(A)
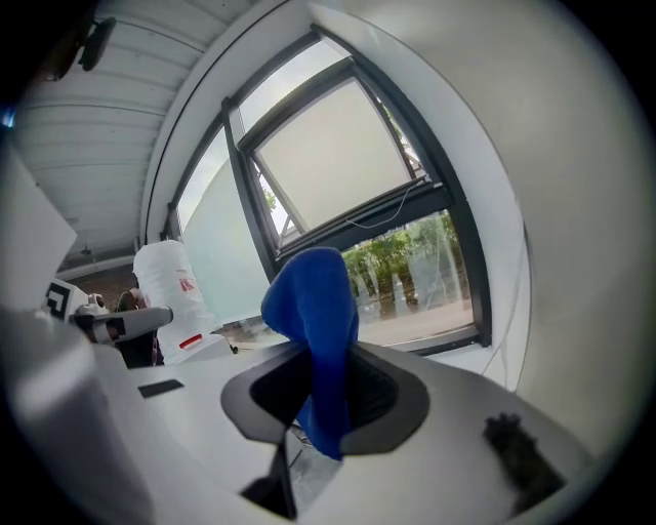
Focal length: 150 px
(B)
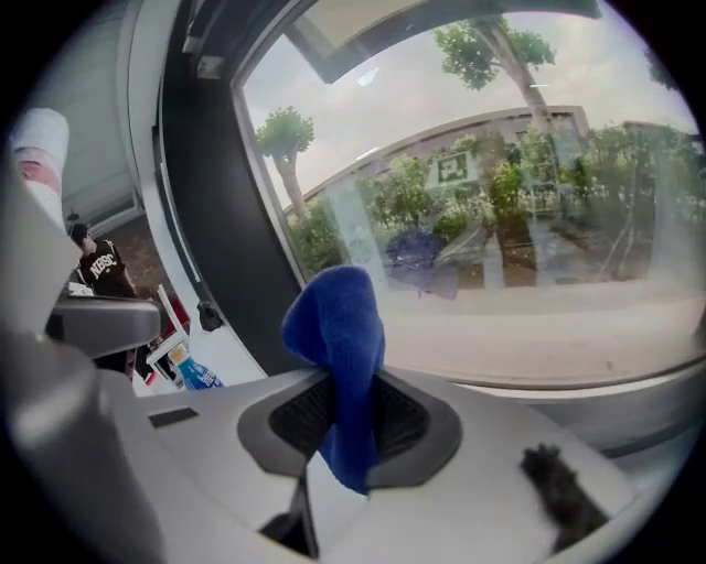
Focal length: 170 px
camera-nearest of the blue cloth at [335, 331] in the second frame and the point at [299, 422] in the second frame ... the point at [299, 422] in the second frame
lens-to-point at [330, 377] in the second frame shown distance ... 3 in
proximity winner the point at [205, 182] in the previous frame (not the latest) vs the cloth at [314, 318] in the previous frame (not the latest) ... the cloth at [314, 318] in the previous frame (not the latest)
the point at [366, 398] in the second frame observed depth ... 3 in
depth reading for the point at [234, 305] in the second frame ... 8 in
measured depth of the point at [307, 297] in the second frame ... 4 in
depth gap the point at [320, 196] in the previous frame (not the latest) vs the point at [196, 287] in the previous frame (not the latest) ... 13 in
